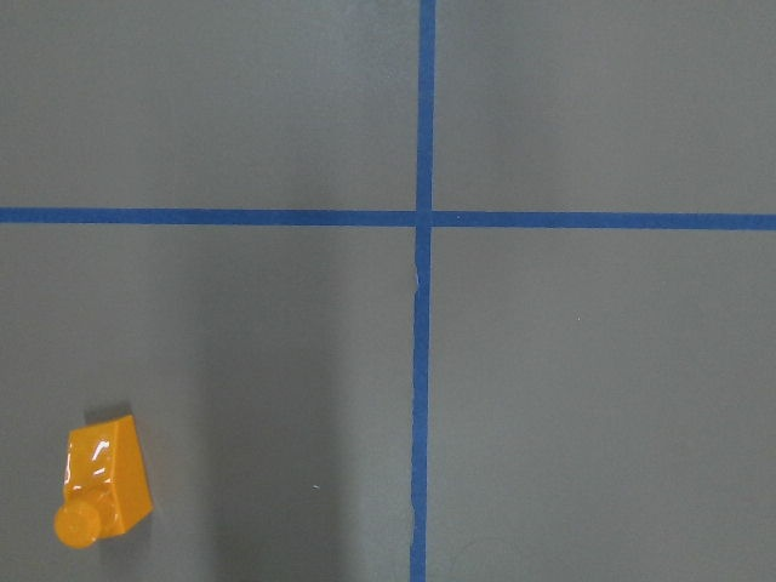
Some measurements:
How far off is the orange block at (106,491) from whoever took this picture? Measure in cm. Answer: The camera is 33cm from the orange block at (106,491).
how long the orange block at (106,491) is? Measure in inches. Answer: I'd put the orange block at (106,491) at 3in.
